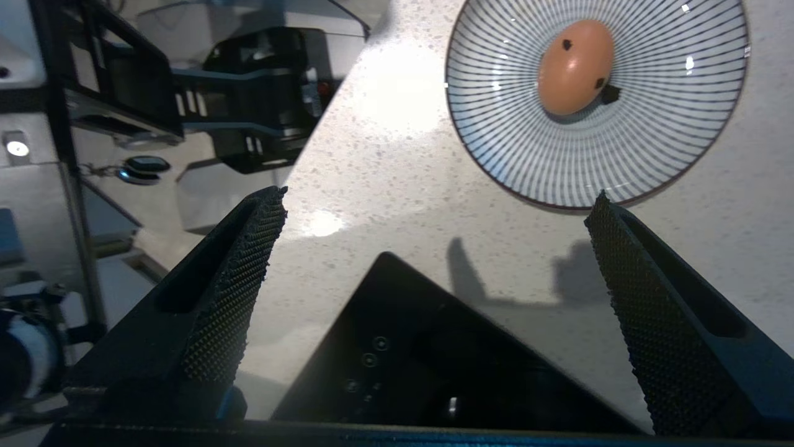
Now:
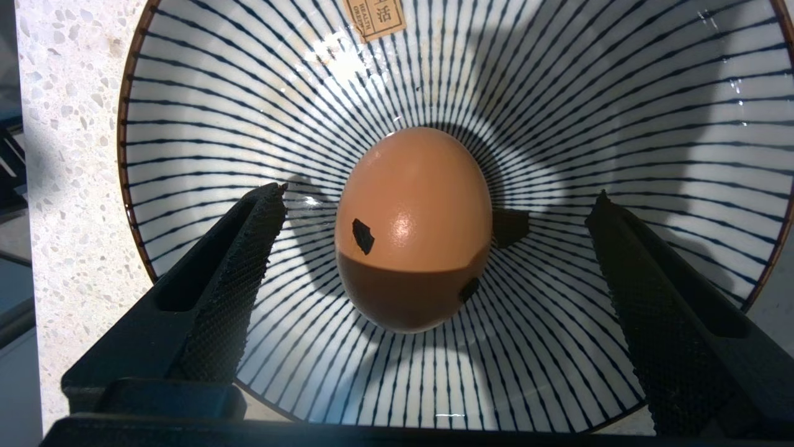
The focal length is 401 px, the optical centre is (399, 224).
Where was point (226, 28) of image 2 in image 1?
out of view
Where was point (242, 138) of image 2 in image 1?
[502, 22]
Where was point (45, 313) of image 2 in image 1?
[335, 104]
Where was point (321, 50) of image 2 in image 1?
out of view
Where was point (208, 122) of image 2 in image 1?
[494, 9]
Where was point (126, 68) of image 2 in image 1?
out of view
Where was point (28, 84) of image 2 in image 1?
out of view
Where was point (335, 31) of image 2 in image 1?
out of view
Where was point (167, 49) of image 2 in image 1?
out of view
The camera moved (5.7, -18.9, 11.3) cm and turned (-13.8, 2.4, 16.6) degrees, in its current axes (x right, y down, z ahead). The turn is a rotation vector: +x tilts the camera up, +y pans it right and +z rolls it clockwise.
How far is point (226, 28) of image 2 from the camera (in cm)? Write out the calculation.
Same point in image 1: out of view, so can't triangulate
Depth by eye ≈ 10.5 cm
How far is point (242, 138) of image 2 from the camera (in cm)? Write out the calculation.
Same point in image 1: (502, 22)
Lens distortion: small
Without the rotation = (502, 22) rotated by (13.8, -2.4, -16.6) degrees = (413, -140)
Shift in y = -140 − 138 = -278 px
Pixels from centre = -140 − 224 = -364 px
Depth = (focal length × move down − pixels from centre × move ahead) ÷ shift = (401 × (-18.9) − (-364) × 11.3) ÷ (-278) = (-7578.9 − (-4113.2)) ÷ (-278) = -3465.7 ÷ (-278) = 12.5 cm
